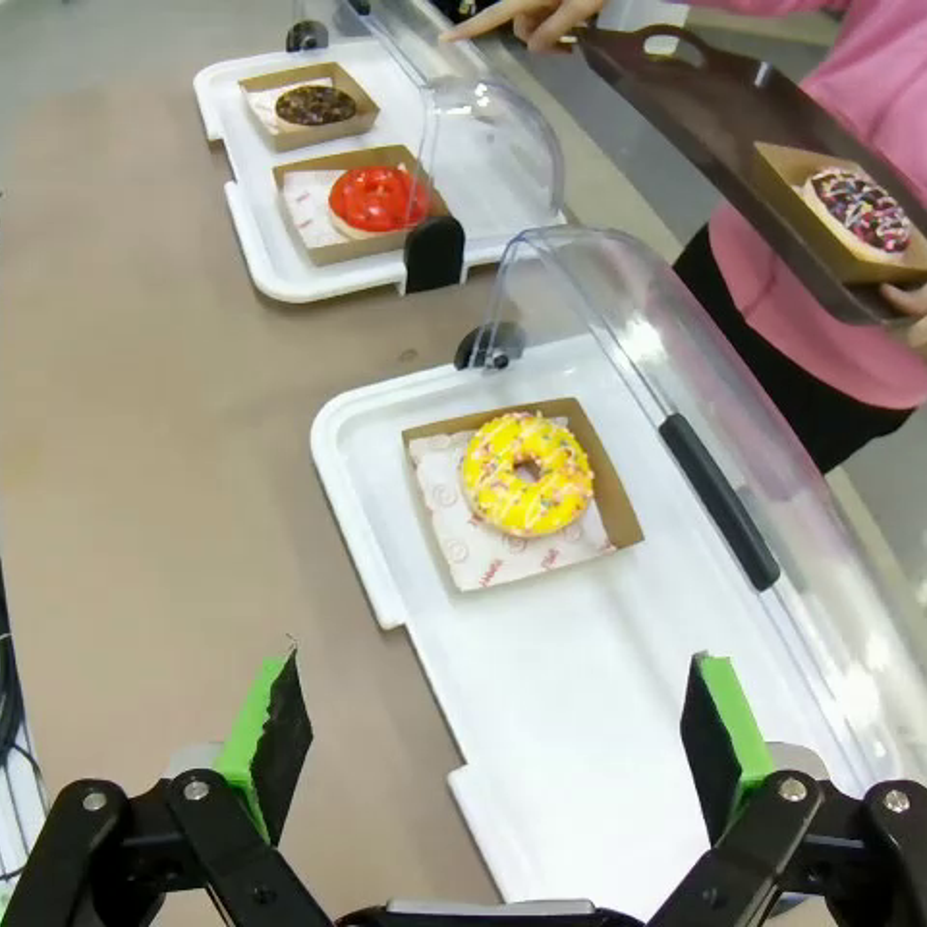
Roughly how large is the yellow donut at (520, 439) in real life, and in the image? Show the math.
Physical size ≈ 9.3 cm
Edge pixels: (462, 475), (591, 475)
Size in pixels = 591 - 462 = 129 px
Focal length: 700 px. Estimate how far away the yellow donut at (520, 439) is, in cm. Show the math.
Distance from the camera = focal length * physical size / size in pixels = 700 * 9.3 / 129 = 50.5 cm
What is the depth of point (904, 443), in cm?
190.4
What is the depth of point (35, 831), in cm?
45.6
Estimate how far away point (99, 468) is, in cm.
47.8
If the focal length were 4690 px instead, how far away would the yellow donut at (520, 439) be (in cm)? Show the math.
Distance from the camera = focal length * physical size / size in pixels = 4690 * 9.3 / 129 = 338.1 cm
